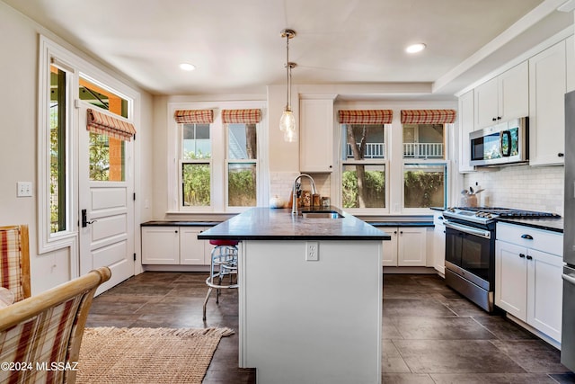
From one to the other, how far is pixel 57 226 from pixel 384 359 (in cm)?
309

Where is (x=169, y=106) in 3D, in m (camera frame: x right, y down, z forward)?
(-1.79, -1.29, 4.50)

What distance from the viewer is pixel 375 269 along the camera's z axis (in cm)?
172

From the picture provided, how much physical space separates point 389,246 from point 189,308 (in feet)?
8.67

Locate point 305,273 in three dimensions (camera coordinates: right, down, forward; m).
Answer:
(0.10, 0.48, 1.75)

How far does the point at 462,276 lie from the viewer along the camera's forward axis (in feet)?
10.5

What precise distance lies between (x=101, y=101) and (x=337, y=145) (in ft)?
10.1

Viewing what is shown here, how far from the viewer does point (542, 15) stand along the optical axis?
7.29 ft

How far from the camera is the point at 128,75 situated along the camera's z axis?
370 cm

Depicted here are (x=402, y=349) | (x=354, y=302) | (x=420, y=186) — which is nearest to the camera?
(x=354, y=302)

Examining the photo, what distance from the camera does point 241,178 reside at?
453cm

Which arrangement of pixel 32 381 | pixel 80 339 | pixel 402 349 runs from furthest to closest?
pixel 402 349, pixel 80 339, pixel 32 381

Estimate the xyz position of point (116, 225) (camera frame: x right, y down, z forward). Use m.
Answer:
(-2.09, 0.41, 3.64)

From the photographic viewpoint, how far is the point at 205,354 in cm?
211

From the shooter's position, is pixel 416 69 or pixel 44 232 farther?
pixel 416 69

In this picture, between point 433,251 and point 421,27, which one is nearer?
point 421,27

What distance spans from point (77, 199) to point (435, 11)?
368cm

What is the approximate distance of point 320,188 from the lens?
4387 millimetres

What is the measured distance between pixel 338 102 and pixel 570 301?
134 inches

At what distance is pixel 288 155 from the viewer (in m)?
4.09

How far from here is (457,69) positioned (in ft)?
11.2

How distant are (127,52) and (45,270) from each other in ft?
7.24

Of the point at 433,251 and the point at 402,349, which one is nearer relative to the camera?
the point at 402,349
